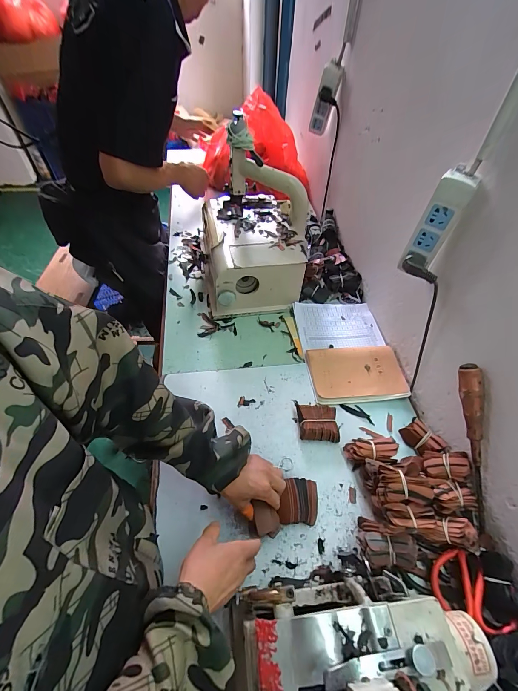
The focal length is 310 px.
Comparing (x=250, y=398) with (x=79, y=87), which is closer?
(x=250, y=398)

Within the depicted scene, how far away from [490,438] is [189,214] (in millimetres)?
1071

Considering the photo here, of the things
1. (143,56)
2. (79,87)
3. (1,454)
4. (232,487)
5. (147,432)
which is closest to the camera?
(1,454)

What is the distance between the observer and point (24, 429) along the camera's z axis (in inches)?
9.02

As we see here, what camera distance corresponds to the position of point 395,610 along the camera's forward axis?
0.33m

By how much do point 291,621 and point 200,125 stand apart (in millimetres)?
1337

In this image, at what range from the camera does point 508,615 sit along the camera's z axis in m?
0.39

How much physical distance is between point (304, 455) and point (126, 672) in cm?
39.5

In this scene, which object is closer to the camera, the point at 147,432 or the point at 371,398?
the point at 147,432

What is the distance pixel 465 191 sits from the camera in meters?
0.47

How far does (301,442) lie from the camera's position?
1.951 feet

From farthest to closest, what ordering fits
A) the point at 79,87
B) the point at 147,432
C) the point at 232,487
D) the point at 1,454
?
the point at 79,87, the point at 232,487, the point at 147,432, the point at 1,454

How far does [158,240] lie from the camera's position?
0.94 meters

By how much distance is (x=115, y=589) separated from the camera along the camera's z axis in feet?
0.89

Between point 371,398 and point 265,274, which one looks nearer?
point 371,398

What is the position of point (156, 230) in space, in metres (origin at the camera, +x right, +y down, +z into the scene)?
(-0.304, -0.338, 0.929)

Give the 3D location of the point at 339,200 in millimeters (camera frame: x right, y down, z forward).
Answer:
(269, -482, 1058)

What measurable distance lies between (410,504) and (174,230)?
100.0 centimetres

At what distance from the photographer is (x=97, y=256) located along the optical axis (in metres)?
0.80

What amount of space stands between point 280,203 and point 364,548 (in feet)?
2.87

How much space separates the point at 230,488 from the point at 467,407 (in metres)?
0.39

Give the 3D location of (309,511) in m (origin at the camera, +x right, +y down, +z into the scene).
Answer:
(0.086, 0.284, 0.507)

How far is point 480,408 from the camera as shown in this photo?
47.8cm
